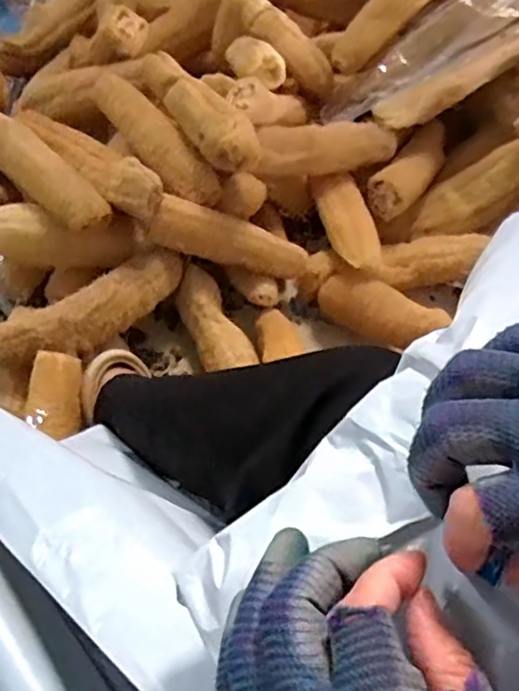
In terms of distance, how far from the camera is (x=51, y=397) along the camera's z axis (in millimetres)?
680

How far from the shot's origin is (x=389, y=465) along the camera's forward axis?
0.282m

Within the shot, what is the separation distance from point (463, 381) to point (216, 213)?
2.045 ft

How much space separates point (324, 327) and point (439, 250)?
203mm

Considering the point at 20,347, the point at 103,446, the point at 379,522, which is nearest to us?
the point at 379,522

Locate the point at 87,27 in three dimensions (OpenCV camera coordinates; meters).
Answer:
(-0.337, -0.623, 1.212)

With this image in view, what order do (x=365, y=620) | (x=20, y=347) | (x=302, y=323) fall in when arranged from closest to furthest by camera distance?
(x=365, y=620), (x=20, y=347), (x=302, y=323)

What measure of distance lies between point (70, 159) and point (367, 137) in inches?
16.48

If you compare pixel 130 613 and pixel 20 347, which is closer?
pixel 130 613

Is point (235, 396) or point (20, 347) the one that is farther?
point (20, 347)

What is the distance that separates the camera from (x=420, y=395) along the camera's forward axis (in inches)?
11.57

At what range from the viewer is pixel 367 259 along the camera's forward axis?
84.2cm

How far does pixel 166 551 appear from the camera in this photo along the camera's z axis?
0.398 m

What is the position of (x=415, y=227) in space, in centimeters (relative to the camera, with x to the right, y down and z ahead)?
(23.5, -17.7, 94.2)

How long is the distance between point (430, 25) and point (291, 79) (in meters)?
0.234

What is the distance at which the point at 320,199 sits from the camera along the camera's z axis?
918mm

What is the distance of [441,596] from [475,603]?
0.041ft

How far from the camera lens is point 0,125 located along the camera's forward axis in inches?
31.13

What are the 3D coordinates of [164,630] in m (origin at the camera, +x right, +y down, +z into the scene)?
(-0.054, 0.161, 0.353)

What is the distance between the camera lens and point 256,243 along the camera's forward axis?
2.723 feet

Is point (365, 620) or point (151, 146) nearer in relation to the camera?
point (365, 620)

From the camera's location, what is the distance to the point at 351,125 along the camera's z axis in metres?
0.897

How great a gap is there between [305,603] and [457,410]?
83 millimetres
